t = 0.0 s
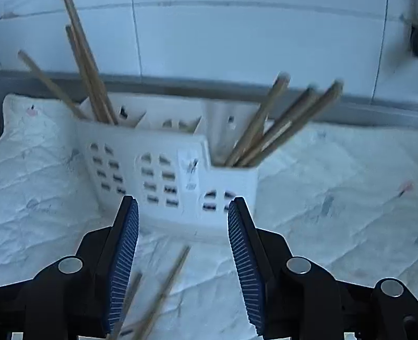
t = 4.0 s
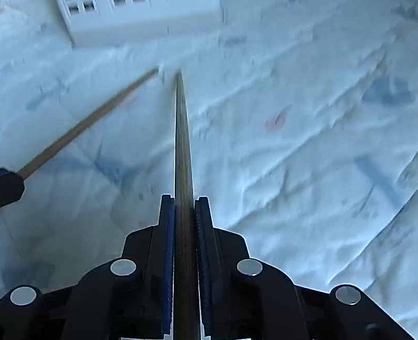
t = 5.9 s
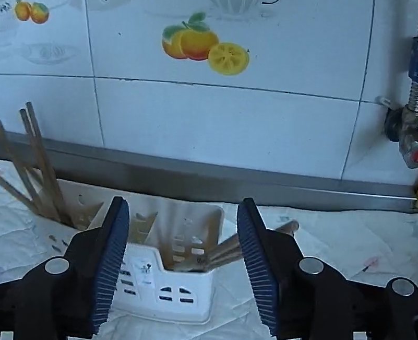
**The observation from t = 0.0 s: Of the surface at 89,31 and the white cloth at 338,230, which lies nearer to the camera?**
white cloth at 338,230

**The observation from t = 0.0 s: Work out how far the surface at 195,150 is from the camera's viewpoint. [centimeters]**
28.4

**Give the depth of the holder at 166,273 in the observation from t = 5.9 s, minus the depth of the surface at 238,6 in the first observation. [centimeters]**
-6.4

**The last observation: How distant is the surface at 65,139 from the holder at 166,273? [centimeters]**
28.5

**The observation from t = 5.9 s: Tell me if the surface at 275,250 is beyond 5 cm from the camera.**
yes

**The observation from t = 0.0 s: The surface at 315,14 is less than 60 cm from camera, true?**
yes

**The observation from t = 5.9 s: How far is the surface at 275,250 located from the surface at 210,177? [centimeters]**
31.5

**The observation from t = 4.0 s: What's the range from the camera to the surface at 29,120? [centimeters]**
26.5

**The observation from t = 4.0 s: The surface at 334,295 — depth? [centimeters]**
6.9

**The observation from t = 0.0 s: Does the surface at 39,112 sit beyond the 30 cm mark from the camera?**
yes

